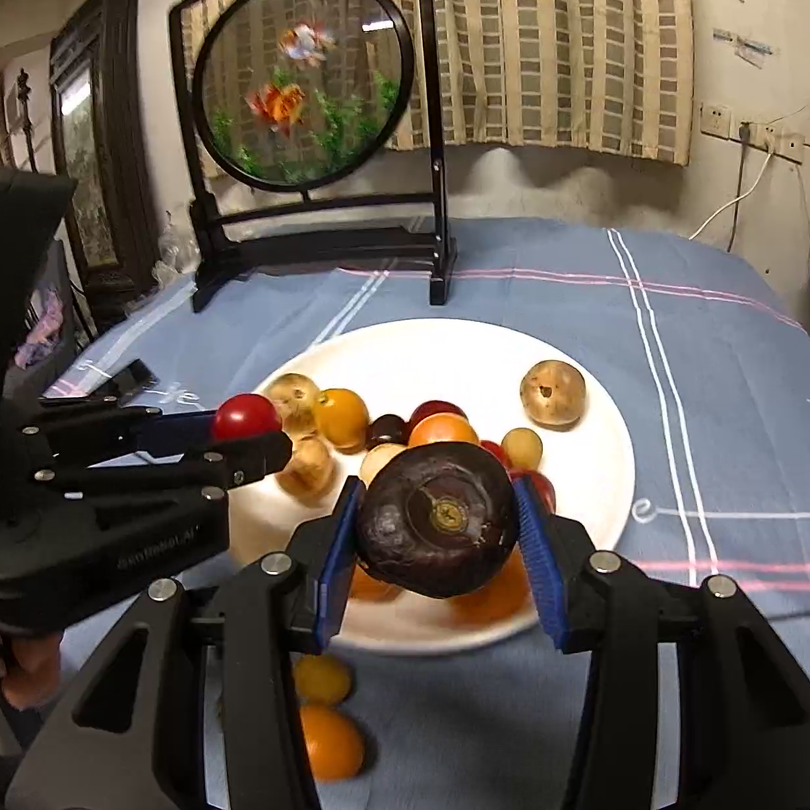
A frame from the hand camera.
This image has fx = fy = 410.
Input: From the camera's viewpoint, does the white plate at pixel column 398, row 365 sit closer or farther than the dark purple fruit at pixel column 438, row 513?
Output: farther
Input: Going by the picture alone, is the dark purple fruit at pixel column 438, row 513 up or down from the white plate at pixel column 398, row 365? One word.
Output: down
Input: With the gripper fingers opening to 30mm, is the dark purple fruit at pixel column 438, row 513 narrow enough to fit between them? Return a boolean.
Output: false
